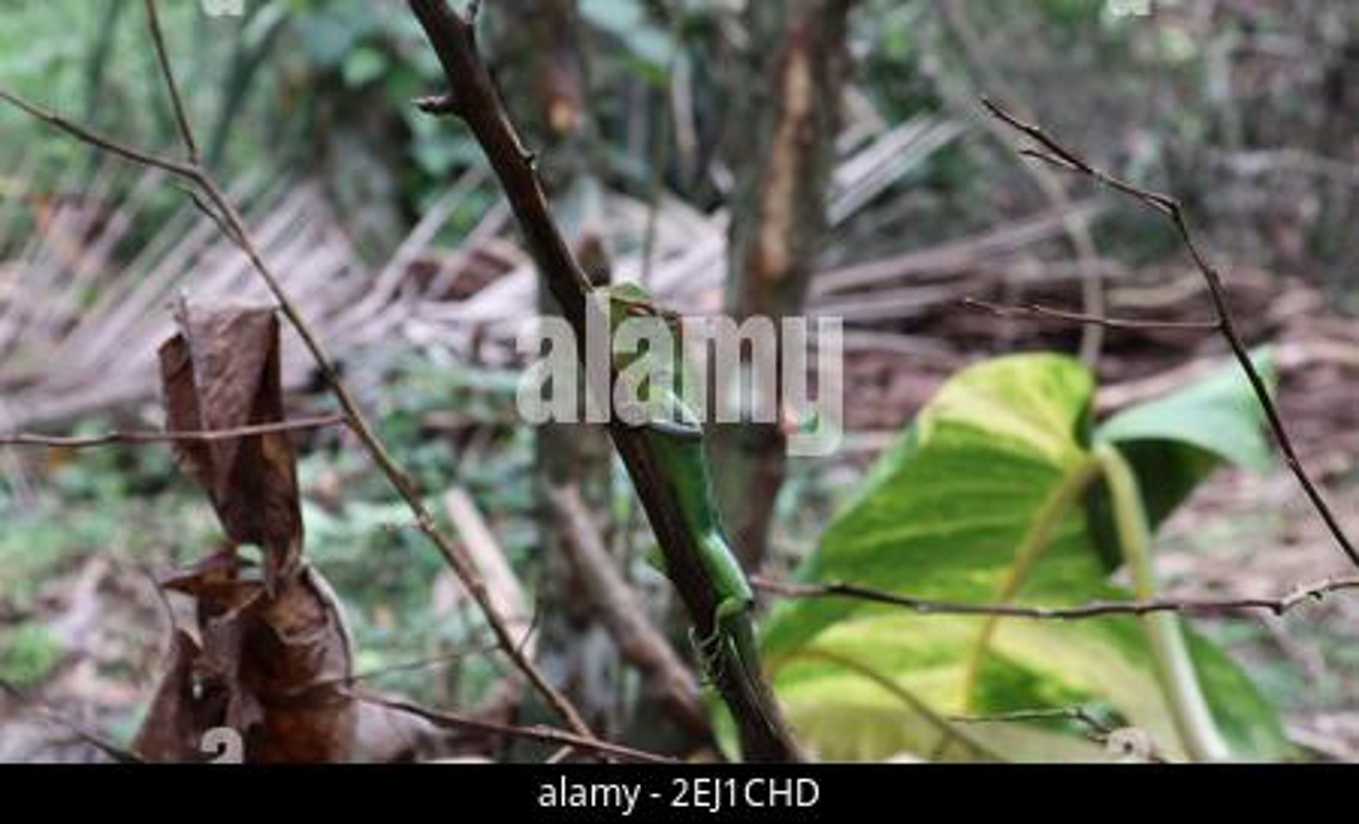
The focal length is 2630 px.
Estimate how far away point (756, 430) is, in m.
0.99
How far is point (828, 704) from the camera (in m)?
0.97
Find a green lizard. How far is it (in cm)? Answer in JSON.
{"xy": [687, 478], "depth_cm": 58.4}
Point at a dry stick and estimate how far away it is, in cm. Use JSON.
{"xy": [517, 731], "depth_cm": 67.0}
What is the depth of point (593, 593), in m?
0.94
